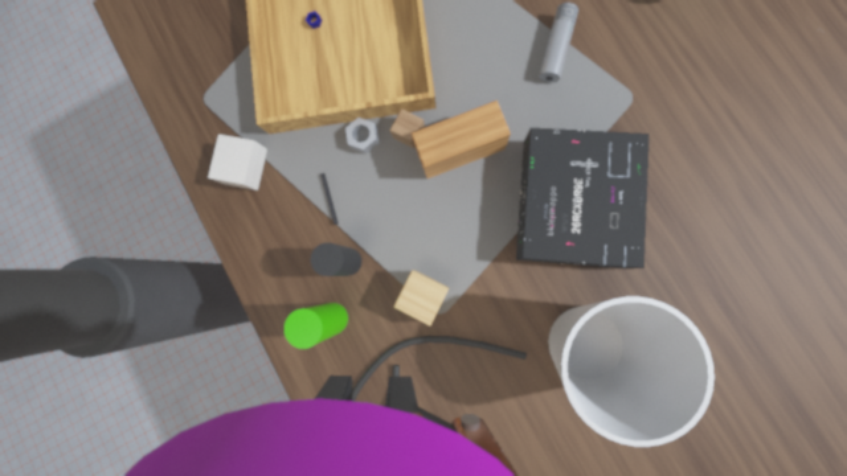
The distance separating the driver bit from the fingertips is 0.267 m.
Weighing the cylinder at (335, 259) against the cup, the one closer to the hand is the cylinder.
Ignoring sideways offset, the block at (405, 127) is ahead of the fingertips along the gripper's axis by 0.246 m.
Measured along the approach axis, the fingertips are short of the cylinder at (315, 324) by 0.168 m.
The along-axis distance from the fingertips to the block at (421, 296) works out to 0.198 m.
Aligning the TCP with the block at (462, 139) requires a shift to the right.
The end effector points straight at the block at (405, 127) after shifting 0.005 m right and 0.106 m up.
